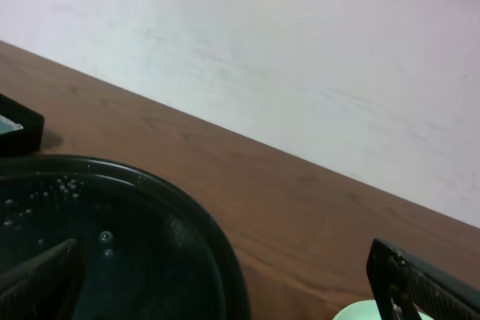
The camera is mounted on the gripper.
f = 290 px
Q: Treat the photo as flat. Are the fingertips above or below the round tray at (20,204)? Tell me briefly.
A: The fingertips appear below the round tray at (20,204) in the photo.
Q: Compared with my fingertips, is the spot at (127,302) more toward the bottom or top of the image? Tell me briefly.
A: The spot at (127,302) is nearer the bottom of the image than the fingertips.
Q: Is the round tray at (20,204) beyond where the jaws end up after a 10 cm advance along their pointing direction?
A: yes
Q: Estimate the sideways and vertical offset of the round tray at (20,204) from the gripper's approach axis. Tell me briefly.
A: Go 22.1 cm to the left and 10.4 cm down.
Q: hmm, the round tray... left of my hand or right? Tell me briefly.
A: Left, as far as I can tell.
